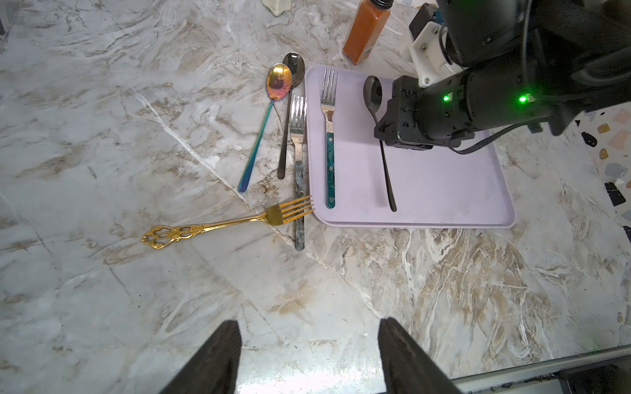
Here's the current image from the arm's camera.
Input: Left of the end effector or right of it, where's the dark metal spoon at [373, 93]?
Output: Right.
Input: How far does the tray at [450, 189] sit to either side of the jaws? Use inches.
Output: 9.5 inches right.
Input: Is the gap between the fingertips and the grey marbled handle at [299, 186] smaller than 3.9 inches? (Y/N)
Output: N.
Input: What is the Euclidean distance from the gripper fingertips to the teal handle at [244, 182]? Use inches.
Output: 9.3 inches.
Input: How far forward must the end effector still travel before its fingertips draw even with the dark metal spoon at [373, 93]? Use inches.
Output: 12.9 inches.
Input: Does the hand have to go higher or lower in its camera image to point at the dark metal spoon at [373, 93]?
Output: Up.
